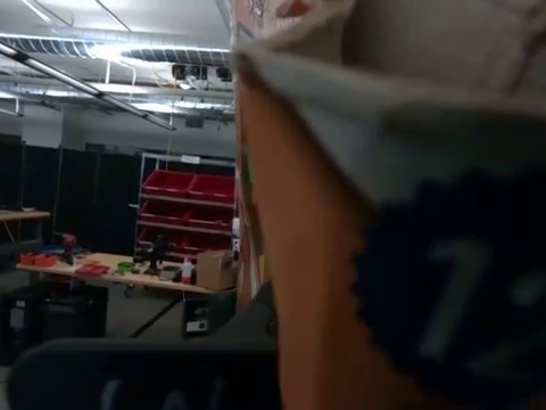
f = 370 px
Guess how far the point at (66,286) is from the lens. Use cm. 312.9 centimeters from the camera.
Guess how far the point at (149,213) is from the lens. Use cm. 481.7 centimeters from the camera.
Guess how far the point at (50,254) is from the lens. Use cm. 330.1 centimeters from the camera.
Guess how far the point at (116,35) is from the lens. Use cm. 424.5 centimeters from the camera.
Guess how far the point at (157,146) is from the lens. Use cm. 513.8 centimeters from the camera.
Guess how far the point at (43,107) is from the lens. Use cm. 497.4 centimeters from the camera.
